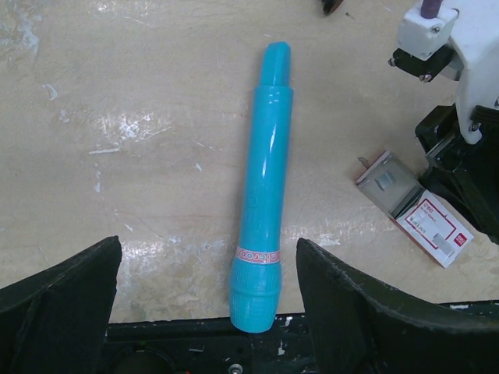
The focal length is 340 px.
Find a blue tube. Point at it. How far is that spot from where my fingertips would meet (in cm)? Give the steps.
Where the fingertips would meet: at (208, 245), depth ≈ 14.8 cm
Blue tube: at (256, 264), depth ≈ 26.6 cm
Forward = object depth − fingertip depth = 26.6 − 14.8 = 11.8 cm
Right of the fingertips ≈ 3.2 cm
Down from the fingertips ≈ 3.5 cm
Distance = √(forward² + right² + down²) = √(11.8² + 3.2² + 3.5²) = 12.7 cm
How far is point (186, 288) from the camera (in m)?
0.310
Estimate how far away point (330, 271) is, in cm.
10.3
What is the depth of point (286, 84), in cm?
26.4
